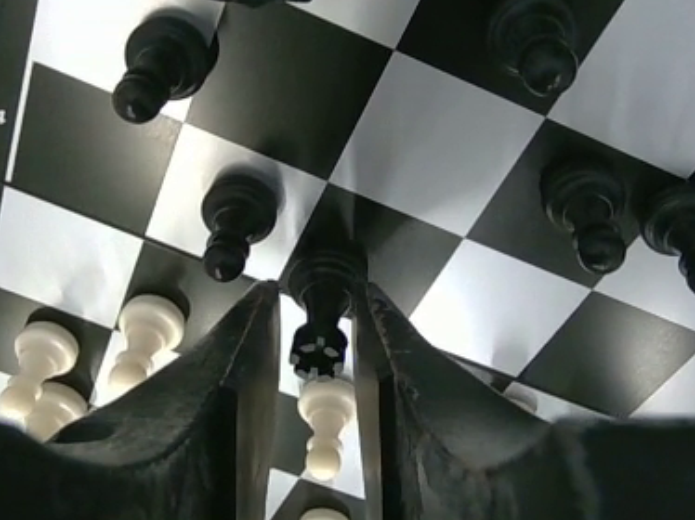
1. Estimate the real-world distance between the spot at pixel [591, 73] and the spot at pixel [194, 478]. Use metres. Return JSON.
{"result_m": 0.100}
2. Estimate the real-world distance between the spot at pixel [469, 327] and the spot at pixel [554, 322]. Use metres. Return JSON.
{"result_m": 0.019}
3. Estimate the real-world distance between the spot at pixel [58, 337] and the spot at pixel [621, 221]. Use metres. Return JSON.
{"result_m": 0.134}
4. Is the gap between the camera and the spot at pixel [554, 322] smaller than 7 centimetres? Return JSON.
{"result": false}
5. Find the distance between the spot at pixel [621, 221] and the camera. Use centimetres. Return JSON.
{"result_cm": 15.0}
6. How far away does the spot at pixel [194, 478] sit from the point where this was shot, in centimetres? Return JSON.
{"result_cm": 7.3}
